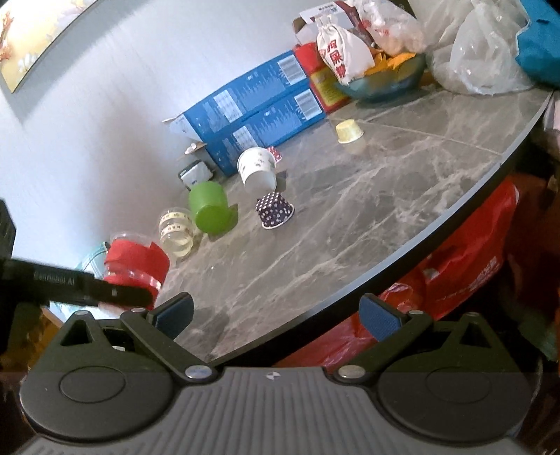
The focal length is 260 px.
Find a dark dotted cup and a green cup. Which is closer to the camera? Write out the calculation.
Dark dotted cup: at (275, 210), depth: about 32.1 cm
Green cup: at (212, 215), depth: about 39.1 cm
Depths: 32.1 < 39.1
Answer: dark dotted cup
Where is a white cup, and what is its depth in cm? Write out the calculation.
Location: (255, 163)
Opposite edges: (241, 177), (275, 164)
Size in pixels = sqrt((275 - 241)^2 + (177 - 164)^2) = 36 px
Real size: about 6.0 cm
Distance from the camera = focal length * real size / size in pixels = 260 * 6.0 / 36 = 43.3 cm
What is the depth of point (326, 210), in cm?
29.7
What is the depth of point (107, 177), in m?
0.758
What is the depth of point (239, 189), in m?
0.514
